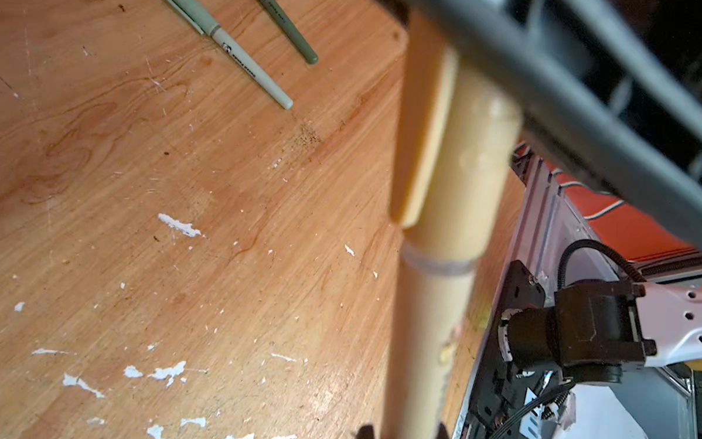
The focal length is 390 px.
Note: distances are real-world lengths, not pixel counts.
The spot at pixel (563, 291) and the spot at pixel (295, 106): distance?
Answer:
Around 305 millimeters.
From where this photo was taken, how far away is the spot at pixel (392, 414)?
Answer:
Around 71 millimeters.
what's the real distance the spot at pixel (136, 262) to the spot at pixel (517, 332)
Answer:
Around 356 millimeters.
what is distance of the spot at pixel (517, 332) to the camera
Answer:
Around 408 millimeters.
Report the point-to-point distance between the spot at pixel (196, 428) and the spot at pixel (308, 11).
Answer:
Around 369 millimeters.
